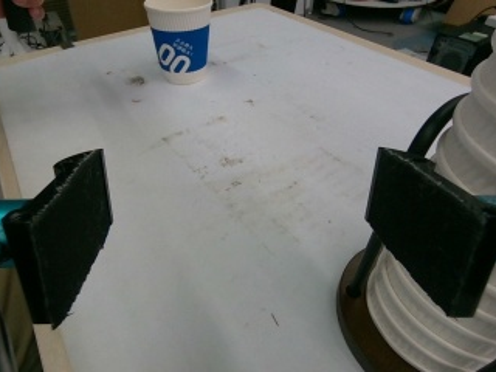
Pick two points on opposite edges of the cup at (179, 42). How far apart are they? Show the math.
Physical span ≈ 6.4 cm
Opposite edges: (155, 42), (208, 42)
Span in pixels = 208 − 155 = 53 px
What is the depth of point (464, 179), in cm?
11.9
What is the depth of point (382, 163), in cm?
9.9
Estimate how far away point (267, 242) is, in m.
0.246
